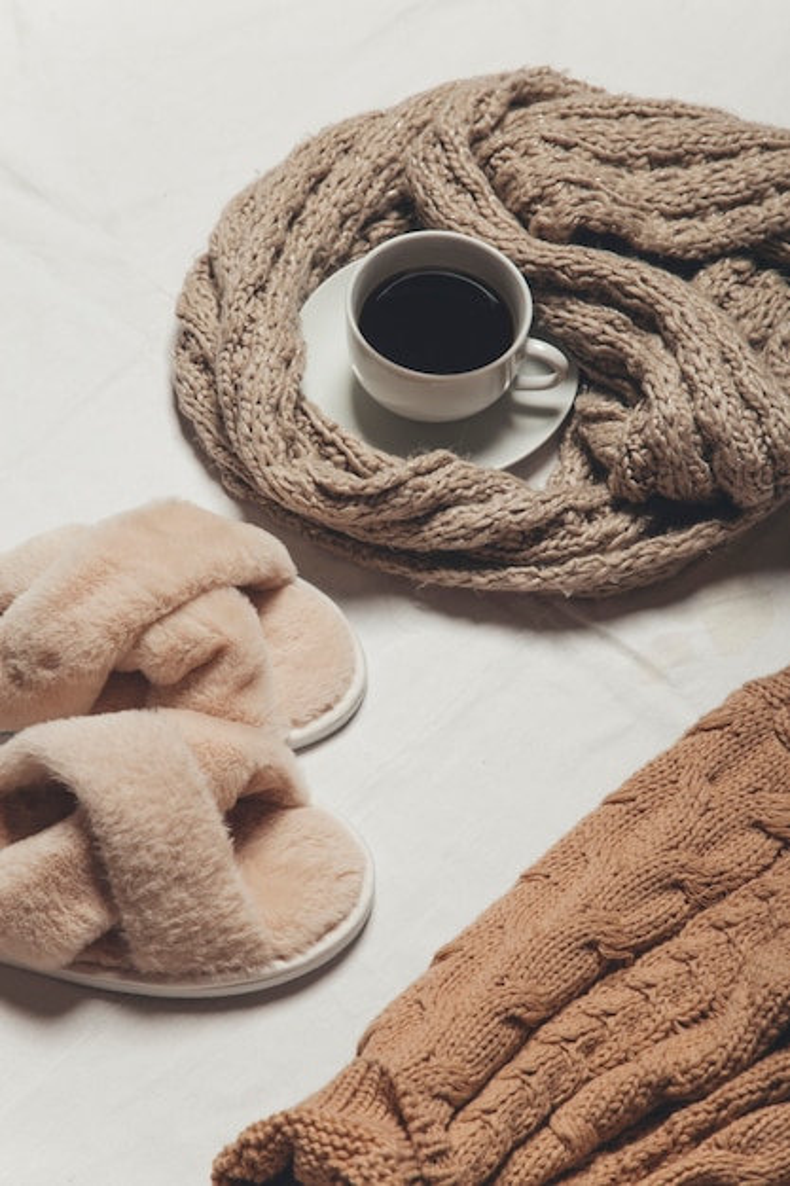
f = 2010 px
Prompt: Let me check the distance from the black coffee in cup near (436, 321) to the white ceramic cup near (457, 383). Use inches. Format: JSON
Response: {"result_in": 2.0}

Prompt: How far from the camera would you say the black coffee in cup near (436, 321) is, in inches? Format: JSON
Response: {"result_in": 41.1}

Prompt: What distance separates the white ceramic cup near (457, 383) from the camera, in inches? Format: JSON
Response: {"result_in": 39.8}

